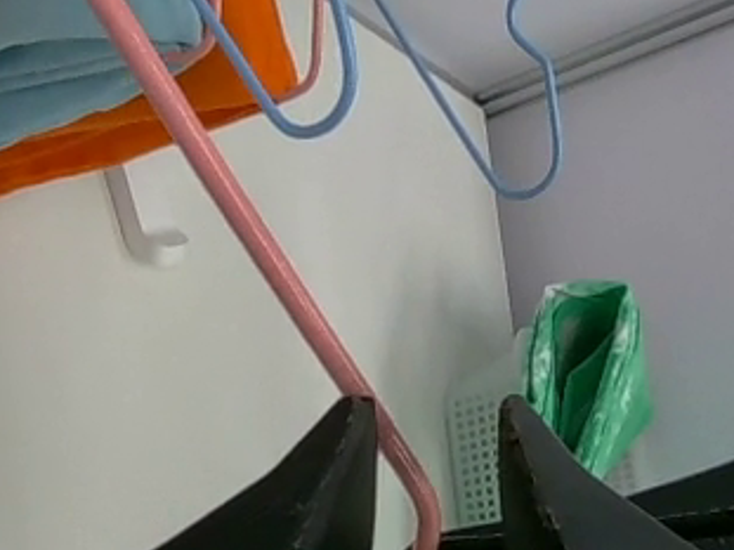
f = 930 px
- Report the point-to-point distance between point 612,244 and point 586,83. Answer in centimeters. No need to be exact.
- 20 centimetres
- Estimate the camera's range to point 22,308. Answer in centimeters. No need to be exact.
- 54 centimetres
- Please report the distance between the lens and point 350,343. Answer in centimeters. No need to be exact.
- 78 centimetres
- Quick one: depth of point 586,83? Answer in centimeters. No need to be exact.
- 109 centimetres
- If you measured straight from point 400,249 to point 22,180 with a ruler, what would you get? Answer in centimeters. No need to be exact.
- 44 centimetres
- Depth to point 22,180, please. Answer in centimeters. No need to be exact.
- 50 centimetres
- How far does point 633,487 lie from the point of view of this shot? Answer in centimeters. No need to be exact.
- 95 centimetres
